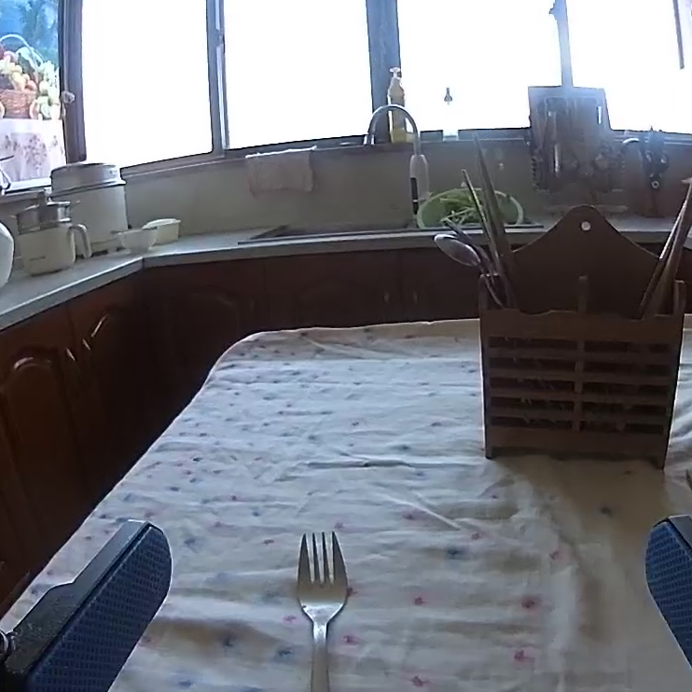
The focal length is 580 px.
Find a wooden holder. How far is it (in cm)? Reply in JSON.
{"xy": [584, 380], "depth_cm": 39.9}
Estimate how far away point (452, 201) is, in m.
1.668
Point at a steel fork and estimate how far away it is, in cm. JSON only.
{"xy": [320, 579], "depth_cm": 30.6}
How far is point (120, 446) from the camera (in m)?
1.343
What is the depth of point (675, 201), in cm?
167.9
